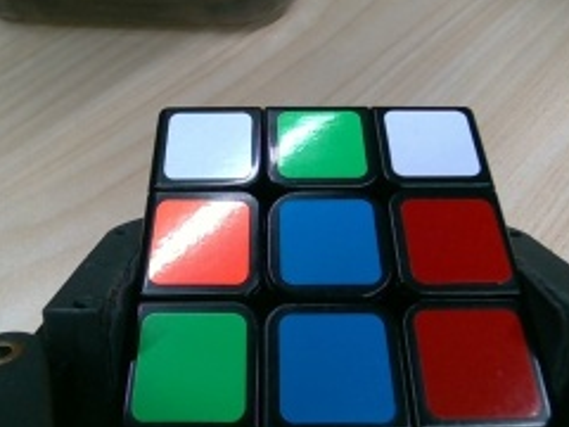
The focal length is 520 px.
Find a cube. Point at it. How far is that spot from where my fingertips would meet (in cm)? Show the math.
Where the fingertips would meet: pixel (313, 264), depth ≈ 11.4 cm
Cube: pixel (333, 271), depth ≈ 7.0 cm
Ahead = object depth - fingertip depth = 7.0 - 11.4 = -4.4 cm
Right of the fingertips ≈ -0.1 cm
Down from the fingertips ≈ -0.2 cm
Straight-line distance = √(ahead² + right² + down²) = √((-4.4)² + (-0.1)² + (-0.2)²) = 4.4 cm
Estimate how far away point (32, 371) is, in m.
0.06
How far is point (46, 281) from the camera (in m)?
0.14
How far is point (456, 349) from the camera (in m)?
0.06
